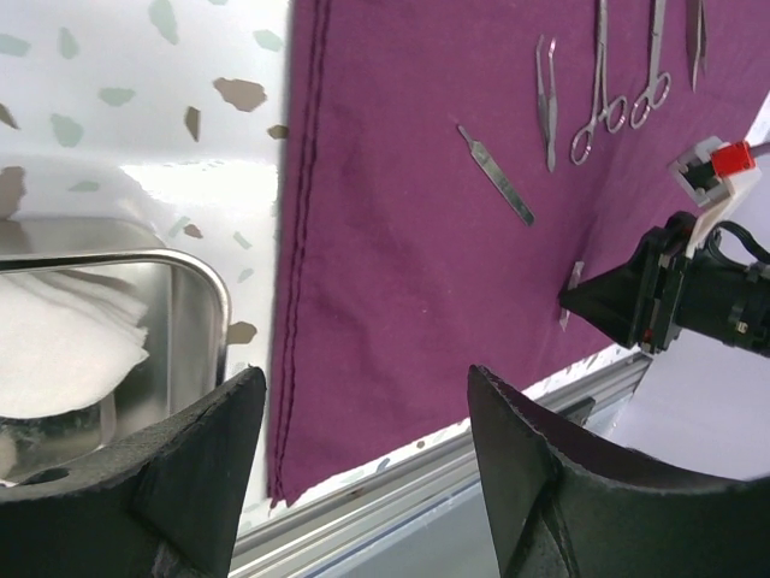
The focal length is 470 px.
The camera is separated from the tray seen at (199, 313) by 18.8 centimeters.
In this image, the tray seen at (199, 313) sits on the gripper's left.
